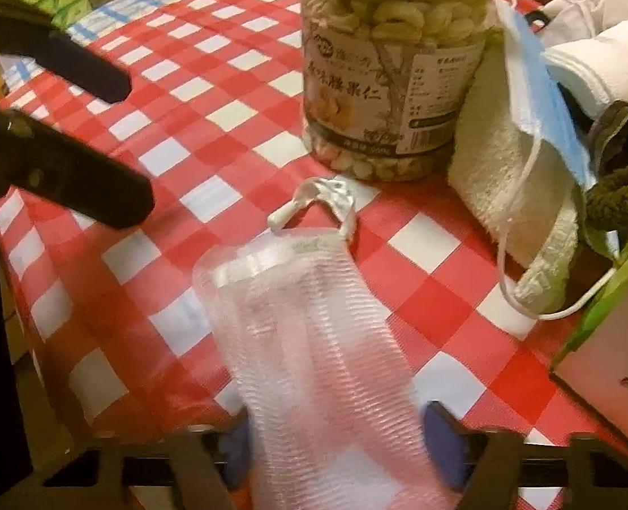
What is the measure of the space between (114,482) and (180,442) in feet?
0.07

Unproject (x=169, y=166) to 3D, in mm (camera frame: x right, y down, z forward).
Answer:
(-89, -56, 248)

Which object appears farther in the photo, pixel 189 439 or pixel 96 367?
pixel 96 367

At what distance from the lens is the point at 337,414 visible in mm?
148

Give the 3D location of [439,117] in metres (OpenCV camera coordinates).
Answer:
(0.062, -0.071, 0.201)

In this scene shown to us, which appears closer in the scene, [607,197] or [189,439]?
[189,439]

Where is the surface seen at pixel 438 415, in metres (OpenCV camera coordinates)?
(0.037, 0.048, 0.116)

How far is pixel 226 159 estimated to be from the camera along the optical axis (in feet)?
0.82

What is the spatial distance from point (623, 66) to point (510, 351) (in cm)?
17.7

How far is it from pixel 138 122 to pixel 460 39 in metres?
0.22

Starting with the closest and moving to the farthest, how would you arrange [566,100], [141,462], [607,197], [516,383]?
[141,462], [607,197], [516,383], [566,100]

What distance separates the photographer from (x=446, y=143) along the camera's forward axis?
0.714ft

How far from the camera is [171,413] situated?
15.9cm

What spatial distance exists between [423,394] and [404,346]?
0.073 ft

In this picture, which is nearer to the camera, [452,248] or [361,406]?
[361,406]

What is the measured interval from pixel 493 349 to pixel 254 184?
152mm

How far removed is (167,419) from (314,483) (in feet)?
0.22

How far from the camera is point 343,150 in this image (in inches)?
8.90

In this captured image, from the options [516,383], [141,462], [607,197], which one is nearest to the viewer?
[141,462]

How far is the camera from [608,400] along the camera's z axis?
132 millimetres

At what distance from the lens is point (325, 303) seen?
16.9 centimetres

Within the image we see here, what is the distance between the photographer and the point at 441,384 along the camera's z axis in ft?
0.53

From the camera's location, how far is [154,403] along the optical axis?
0.16 metres
